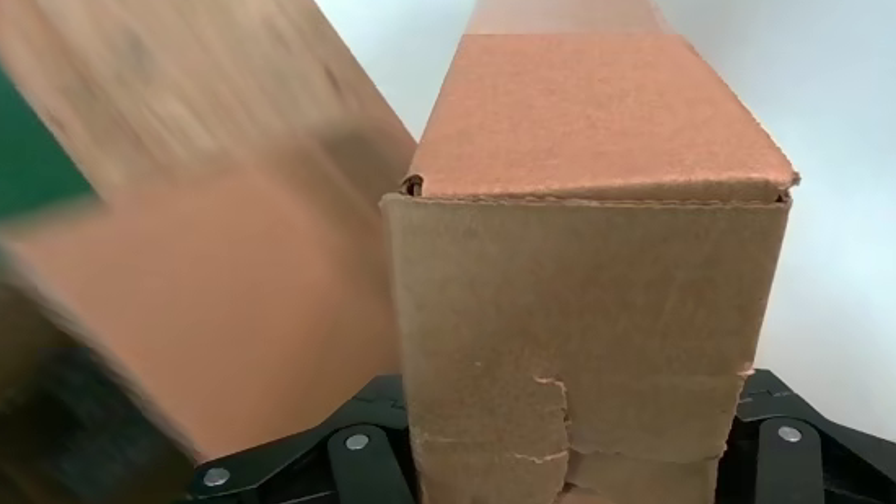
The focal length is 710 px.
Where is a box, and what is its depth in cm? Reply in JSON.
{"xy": [588, 207], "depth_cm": 9.4}
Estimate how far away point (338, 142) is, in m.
0.405
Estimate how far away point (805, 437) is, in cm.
12.4
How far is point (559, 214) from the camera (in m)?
0.095
